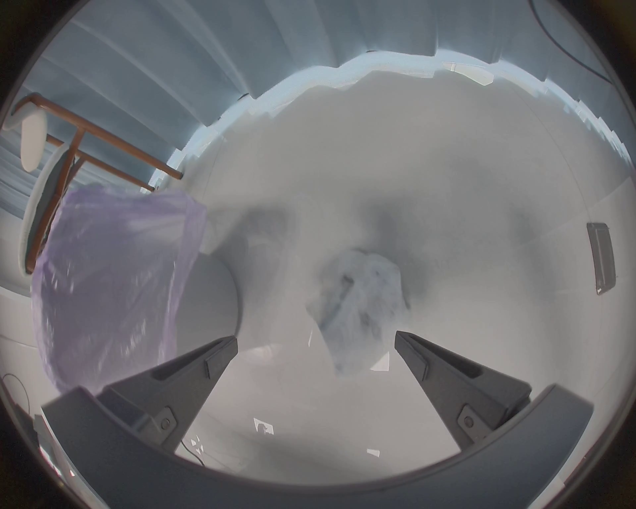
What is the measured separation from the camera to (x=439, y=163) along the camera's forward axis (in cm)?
17.8

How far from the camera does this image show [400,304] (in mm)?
150

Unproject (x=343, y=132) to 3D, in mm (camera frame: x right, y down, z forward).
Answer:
(43, -204, 248)

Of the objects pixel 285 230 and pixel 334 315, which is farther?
pixel 285 230

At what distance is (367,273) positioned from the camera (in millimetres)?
148

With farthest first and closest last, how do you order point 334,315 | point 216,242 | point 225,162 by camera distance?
point 225,162 > point 216,242 > point 334,315

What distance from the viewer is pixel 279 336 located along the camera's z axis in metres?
0.214

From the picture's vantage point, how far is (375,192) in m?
0.206

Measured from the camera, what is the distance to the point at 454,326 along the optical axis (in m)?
0.139

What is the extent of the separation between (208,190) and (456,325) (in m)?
0.514

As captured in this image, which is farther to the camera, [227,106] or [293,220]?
[227,106]

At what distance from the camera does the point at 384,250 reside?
0.614 feet

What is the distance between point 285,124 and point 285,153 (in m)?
0.093

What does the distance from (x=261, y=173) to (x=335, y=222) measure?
0.187 meters

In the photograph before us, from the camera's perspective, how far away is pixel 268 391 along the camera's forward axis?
0.653 ft

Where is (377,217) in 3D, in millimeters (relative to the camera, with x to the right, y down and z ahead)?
(73, -45, 199)

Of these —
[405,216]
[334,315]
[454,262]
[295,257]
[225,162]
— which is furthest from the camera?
[225,162]

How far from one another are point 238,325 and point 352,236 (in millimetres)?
215

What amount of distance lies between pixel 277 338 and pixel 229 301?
8.9 cm

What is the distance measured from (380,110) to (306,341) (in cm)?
37.5

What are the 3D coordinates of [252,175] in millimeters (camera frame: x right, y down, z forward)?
(-126, -154, 304)

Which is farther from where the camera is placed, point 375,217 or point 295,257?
point 295,257

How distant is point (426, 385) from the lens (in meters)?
0.061
